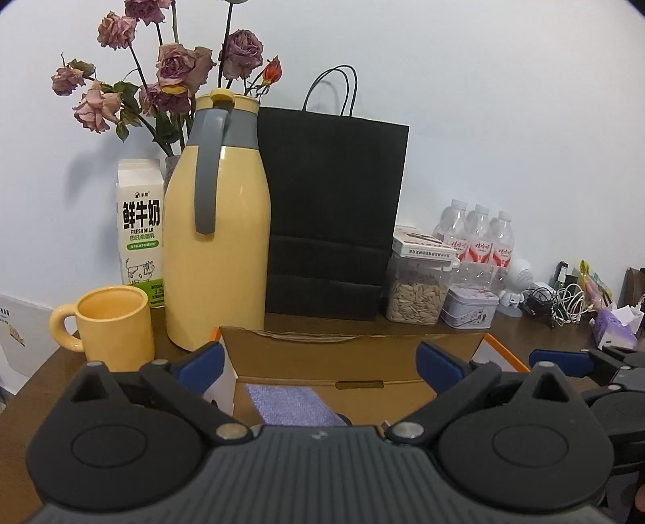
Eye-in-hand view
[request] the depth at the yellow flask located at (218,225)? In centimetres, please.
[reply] approximately 30.0 centimetres
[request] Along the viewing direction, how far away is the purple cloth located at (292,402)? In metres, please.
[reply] approximately 0.211 metres
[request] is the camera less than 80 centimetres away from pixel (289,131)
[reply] yep
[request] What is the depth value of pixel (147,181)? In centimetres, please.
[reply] approximately 37.0 centimetres
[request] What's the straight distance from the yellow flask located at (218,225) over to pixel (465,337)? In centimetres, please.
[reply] approximately 31.5 centimetres
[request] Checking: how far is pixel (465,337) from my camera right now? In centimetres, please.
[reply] approximately 33.5 centimetres
